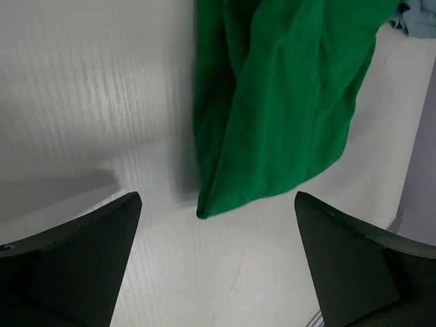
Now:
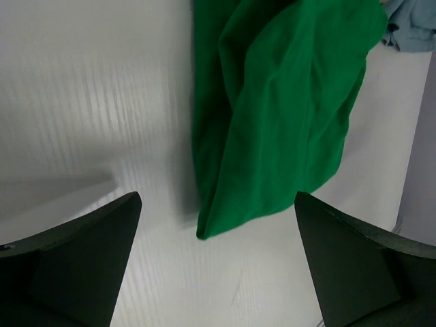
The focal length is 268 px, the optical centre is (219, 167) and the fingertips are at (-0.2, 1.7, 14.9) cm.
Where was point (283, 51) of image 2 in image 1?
[292, 14]
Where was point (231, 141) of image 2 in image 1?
[234, 112]
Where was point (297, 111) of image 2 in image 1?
[304, 84]
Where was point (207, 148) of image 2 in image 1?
[209, 122]
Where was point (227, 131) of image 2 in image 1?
[230, 103]
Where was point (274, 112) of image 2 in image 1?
[280, 84]
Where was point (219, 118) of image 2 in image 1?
[222, 91]
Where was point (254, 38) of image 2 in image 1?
[261, 1]
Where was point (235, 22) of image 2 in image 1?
out of view
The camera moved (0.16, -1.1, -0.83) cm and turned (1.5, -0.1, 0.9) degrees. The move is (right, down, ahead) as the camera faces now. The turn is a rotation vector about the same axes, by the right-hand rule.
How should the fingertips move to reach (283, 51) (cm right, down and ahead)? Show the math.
Same point in image 1: (292, 14)
Lens distortion: small
Corrected for the turn = (292, 14) rotated by (-1.5, 0.1, -0.9) degrees = (289, 22)
Disparity in y = 22 − 51 = -29 px
Pixels from centre = 22 − 167 = -145 px
Depth = (focal length × move down − pixels from centre × move ahead) / disparity = (268 × (-1.1) − (-145) × (-0.83)) / (-29) = (-294.8 − 120.35) / (-29) = -415.15 / (-29) = 14.3 cm
Right of the camera = (x − centre x) × depth / focal length = (283 − 219) × 14.3 / 268 = 3.4 cm
Down from the camera = (y − centre y) × depth / focal length = (51 − 167) × 14.3 / 268 = -6.2 cm
From the fingertips = (right, down, depth) − fingertips = (3.4, -6.2, 14.3) − (-0.2, 1.7, 14.9) = (3.6, -7.9, -0.6) cm
Between the fingers? no
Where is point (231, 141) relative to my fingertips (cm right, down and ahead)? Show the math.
Same point in image 1: (234, 112)
Lens distortion: small
Corrected for the turn = (234, 112) rotated by (-1.5, 0.1, -0.9) degrees = (234, 119)
Disparity in y = 119 − 141 = -22 px
Pixels from centre = 119 − 167 = -48 px
Depth = (focal length × move down − pixels from centre × move ahead) / disparity = (268 × (-1.1) − (-48) × (-0.83)) / (-22) = (-294.8 − 39.84) / (-22) = -334.64 / (-22) = 15.2 cm
Right of the camera = (x − centre x) × depth / focal length = (231 − 219) × 15.2 / 268 = 0.7 cm
Down from the camera = (y − centre y) × depth / focal length = (141 − 167) × 15.2 / 268 = -1.5 cm
From the fingertips = (right, down, depth) − fingertips = (0.7, -1.5, 15.2) − (-0.2, 1.7, 14.9) = (0.9, -3.2, 0.3) cm
Between the fingers? no
